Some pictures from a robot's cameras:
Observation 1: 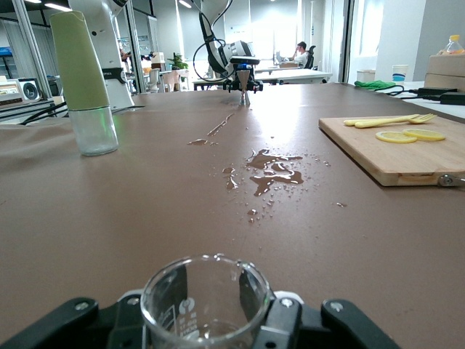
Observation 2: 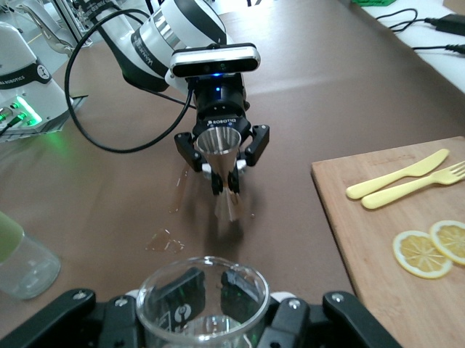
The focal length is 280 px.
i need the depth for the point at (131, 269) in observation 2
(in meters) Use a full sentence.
The camera sees the point at (131, 269) in observation 2 at a depth of 0.402 meters.
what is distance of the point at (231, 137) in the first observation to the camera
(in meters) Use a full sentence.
The estimated depth of the point at (231, 137) in the first observation from the camera is 0.583 meters.
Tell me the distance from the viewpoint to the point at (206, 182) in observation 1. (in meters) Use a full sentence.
Seen from the camera, the point at (206, 182) in observation 1 lies at a depth of 0.368 meters.
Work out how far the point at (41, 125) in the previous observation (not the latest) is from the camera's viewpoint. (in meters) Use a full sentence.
Seen from the camera, the point at (41, 125) in the previous observation (not the latest) lies at a depth of 0.830 meters.
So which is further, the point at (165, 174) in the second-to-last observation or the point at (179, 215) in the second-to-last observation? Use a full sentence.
Between the point at (165, 174) in the second-to-last observation and the point at (179, 215) in the second-to-last observation, the object deeper in the scene is the point at (165, 174) in the second-to-last observation.
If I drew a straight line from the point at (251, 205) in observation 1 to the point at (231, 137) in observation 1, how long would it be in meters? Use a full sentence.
The direct distance between the point at (251, 205) in observation 1 and the point at (231, 137) in observation 1 works out to 0.305 meters.
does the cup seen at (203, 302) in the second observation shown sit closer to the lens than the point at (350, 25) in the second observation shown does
Yes
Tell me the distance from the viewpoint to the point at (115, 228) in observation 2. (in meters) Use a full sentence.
The point at (115, 228) in observation 2 has a depth from the camera of 0.464 meters.
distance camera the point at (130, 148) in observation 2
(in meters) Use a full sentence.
The camera is separated from the point at (130, 148) in observation 2 by 0.626 meters.
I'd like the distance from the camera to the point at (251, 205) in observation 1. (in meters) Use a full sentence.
The distance between the lens and the point at (251, 205) in observation 1 is 0.301 meters.
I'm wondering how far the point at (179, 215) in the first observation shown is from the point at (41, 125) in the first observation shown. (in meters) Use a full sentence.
distance from the point at (41, 125) in the first observation shown to the point at (179, 215) in the first observation shown is roughly 0.773 meters
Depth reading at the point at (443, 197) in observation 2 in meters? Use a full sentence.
The point at (443, 197) in observation 2 has a depth from the camera of 0.365 meters.
